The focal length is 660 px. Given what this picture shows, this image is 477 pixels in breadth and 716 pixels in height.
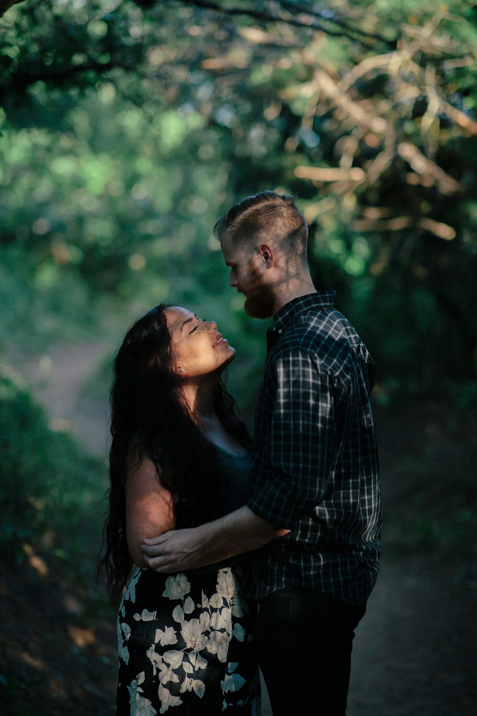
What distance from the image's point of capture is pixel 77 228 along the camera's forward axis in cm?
1226

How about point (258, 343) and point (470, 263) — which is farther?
point (258, 343)

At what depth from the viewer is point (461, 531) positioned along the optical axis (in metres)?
7.01

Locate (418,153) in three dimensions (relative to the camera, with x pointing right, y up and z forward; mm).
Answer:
(1997, 2267, 7336)

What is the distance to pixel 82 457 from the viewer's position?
34.5ft

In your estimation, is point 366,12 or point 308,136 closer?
point 366,12

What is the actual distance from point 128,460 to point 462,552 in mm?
5396

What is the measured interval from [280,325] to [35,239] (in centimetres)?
1058

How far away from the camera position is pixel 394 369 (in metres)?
9.49

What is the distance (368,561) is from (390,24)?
5.11 metres

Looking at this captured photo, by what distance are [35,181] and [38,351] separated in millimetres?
14218

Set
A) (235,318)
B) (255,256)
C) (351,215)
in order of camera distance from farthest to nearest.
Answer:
(235,318) > (351,215) > (255,256)

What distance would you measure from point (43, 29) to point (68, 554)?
4.15 m

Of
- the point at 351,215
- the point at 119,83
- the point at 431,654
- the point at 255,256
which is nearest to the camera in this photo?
the point at 255,256

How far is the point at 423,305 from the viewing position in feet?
26.9

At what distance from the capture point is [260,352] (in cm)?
1047

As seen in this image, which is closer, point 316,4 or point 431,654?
point 431,654

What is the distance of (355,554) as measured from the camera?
2148 millimetres

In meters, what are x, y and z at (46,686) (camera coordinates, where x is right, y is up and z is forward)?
(-1.06, -1.81, 3.66)

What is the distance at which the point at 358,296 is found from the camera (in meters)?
7.79

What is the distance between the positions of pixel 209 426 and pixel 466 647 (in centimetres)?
371

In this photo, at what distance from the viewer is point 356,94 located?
771 centimetres

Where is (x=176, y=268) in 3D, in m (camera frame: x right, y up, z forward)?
(-1.43, 2.08, 15.31)
